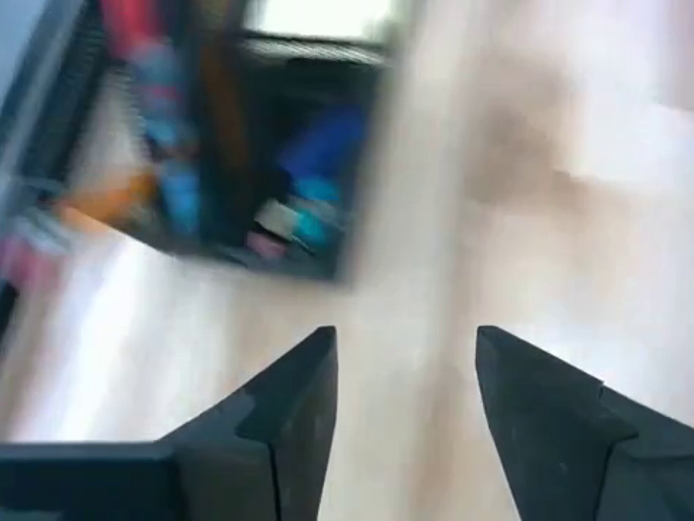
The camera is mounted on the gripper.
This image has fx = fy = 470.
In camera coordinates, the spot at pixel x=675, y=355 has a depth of 0.200 m.
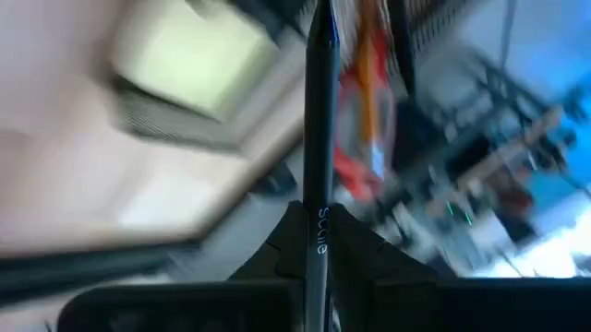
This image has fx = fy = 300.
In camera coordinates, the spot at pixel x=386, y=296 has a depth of 0.053 m.
